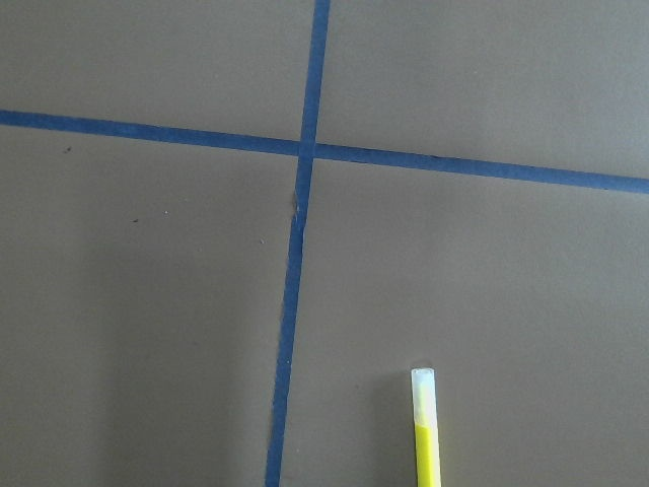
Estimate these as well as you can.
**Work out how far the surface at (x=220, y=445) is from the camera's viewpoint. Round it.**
That's 32cm.

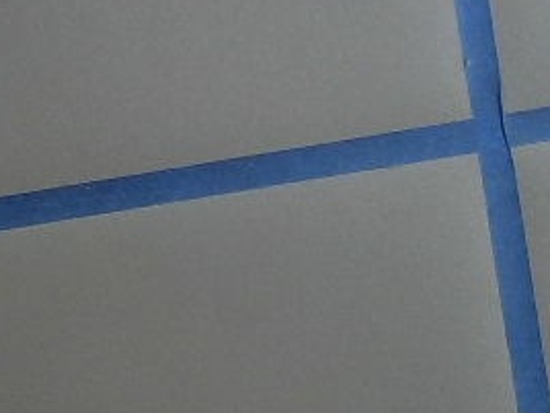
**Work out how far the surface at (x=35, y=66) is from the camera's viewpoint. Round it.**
That's 28cm.

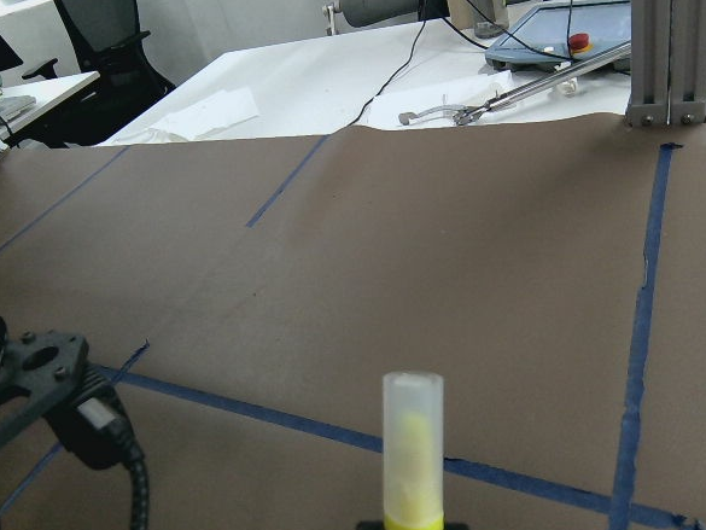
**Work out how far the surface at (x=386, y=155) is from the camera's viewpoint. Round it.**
That's 65cm.

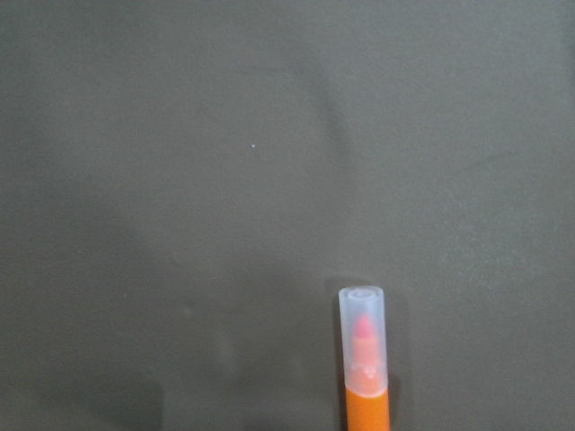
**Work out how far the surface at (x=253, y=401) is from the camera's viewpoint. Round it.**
That's 16cm.

